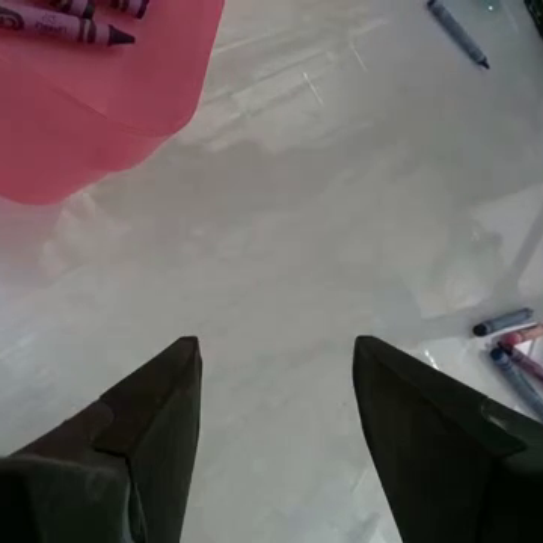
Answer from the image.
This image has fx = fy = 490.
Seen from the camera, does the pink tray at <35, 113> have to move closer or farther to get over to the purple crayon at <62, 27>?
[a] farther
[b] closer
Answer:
a
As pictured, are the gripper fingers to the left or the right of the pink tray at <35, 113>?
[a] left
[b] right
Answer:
b
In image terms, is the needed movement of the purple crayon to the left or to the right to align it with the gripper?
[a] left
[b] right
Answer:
b
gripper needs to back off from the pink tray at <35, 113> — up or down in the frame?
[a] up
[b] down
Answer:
b
